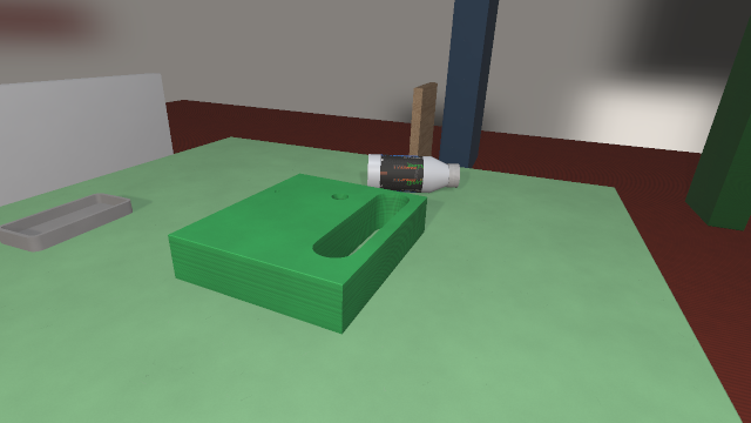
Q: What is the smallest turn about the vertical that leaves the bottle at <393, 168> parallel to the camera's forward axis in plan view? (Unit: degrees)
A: 90 deg
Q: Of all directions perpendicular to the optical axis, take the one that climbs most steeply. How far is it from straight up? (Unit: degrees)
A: 23 deg
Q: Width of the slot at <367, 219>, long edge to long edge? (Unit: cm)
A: 3.3 cm
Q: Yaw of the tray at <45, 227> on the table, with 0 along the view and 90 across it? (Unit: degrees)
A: 19 deg
